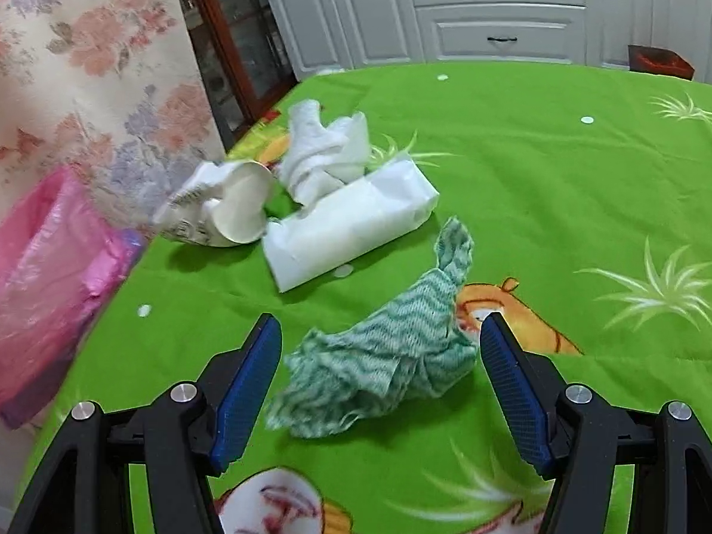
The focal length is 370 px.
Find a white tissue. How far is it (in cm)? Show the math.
Location: (323, 157)
Opposite edges: (287, 149), (367, 165)
Span in the image = √((367 - 287)² + (165 - 149)²) = 82 px
True span ≈ 4.9 cm
Distance from the camera = focal length · true span / span in the image = 370 · 4.9 / 82 = 22.1 cm
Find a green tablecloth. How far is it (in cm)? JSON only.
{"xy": [616, 169], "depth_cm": 19.3}
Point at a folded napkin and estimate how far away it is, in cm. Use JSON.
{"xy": [353, 219], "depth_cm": 18.5}
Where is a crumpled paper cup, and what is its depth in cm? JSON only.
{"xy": [226, 210], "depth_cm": 20.3}
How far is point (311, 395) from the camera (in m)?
0.12
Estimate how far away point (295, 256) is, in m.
0.18
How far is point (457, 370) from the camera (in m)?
0.12
